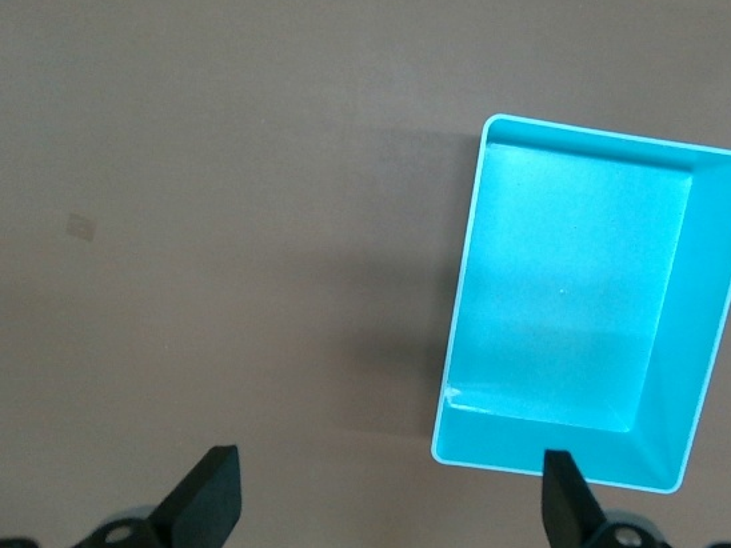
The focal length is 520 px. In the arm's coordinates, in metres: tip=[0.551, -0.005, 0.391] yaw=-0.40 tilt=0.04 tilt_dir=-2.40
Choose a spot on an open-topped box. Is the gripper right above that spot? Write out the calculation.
Open-topped box: at (714, 300)
Spot straight below the gripper: (423, 273)
Error right in the picture ~ 0.267 m
Error up in the picture ~ -0.013 m
Picture right, in the arm's axes = (cos(yaw), sin(yaw)) = (cos(-0.40), sin(-0.40)) = (0.921, -0.389)
Picture up, in the arm's axes = (-sin(yaw), cos(yaw)) = (0.389, 0.921)
Move = error right * picture right + error up * picture up = 0.267 * (0.921, -0.389) + (-0.013) * (0.389, 0.921) = (0.241, -0.116) m
Goal = tip + move = (0.551, -0.005) + (0.241, -0.116) = (0.792, -0.121) m
Length of the move = sqrt(0.241**2 + (-0.116)**2) = 0.267 m
Lined up (within 0.02 m)? 0.267 >= 0.02, so no
